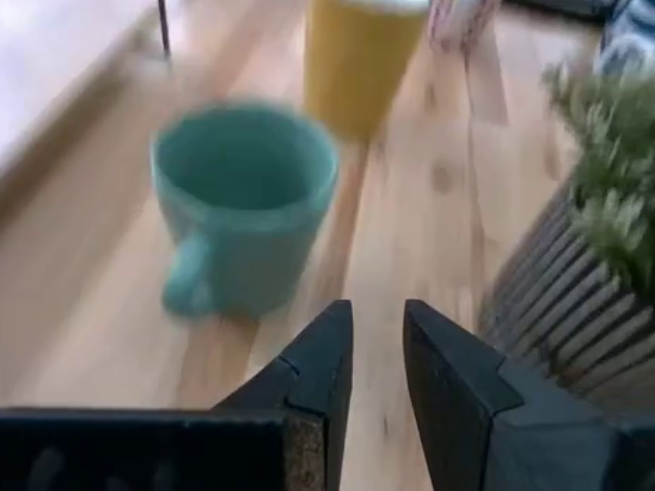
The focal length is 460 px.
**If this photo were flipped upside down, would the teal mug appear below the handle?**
Yes.

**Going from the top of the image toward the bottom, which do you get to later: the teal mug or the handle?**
The handle.

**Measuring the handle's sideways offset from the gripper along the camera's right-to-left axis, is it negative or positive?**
Positive.

